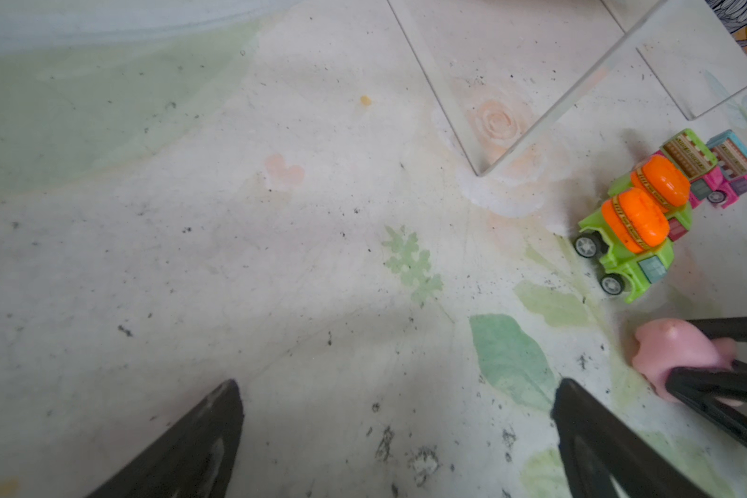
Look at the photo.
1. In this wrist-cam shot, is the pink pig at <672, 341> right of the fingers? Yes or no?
Yes.
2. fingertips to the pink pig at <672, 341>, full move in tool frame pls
Right: 13.1 cm / down: 2.8 cm / forward: 4.8 cm.
